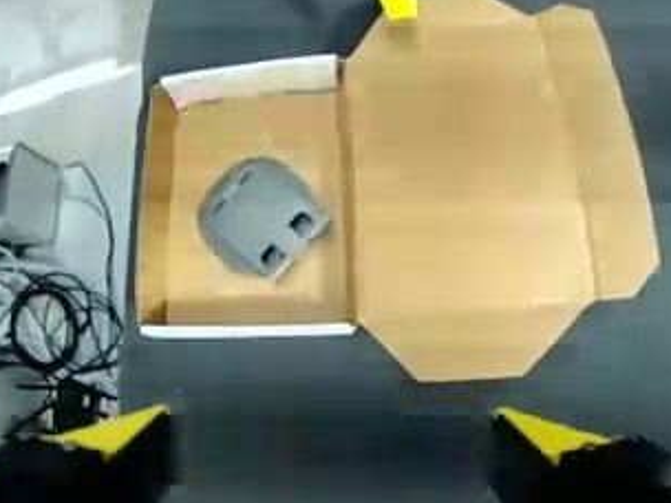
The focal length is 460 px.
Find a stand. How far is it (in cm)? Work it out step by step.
Pixel: (261, 215)
Edges: (219, 258), (300, 177)
Apparent span = sqrt((300 - 219)^2 + (258 - 177)^2) = 115 px
Real span ≈ 8.4 cm
Distance from the camera = focal length * real span / apparent span = 460 * 8.4 / 115 = 33.6 cm
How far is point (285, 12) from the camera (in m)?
0.392
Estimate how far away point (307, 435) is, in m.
0.305
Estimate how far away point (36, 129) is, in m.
1.314
